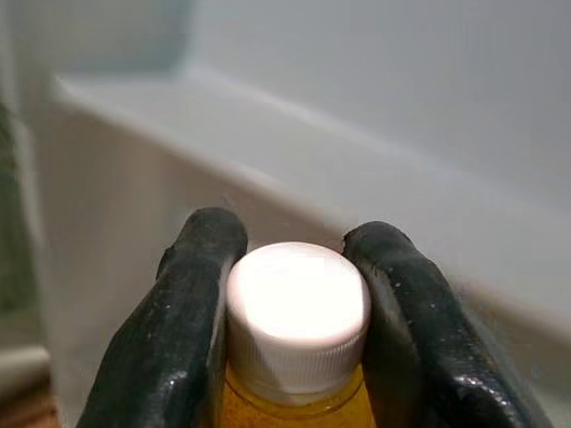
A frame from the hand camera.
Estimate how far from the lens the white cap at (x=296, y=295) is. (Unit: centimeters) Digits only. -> 7.6
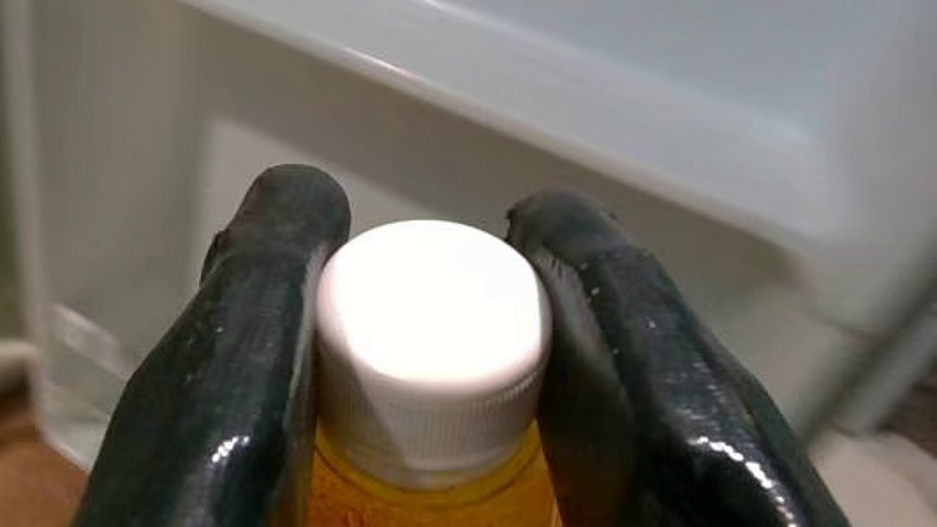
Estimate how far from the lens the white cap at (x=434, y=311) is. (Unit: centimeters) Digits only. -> 7.6
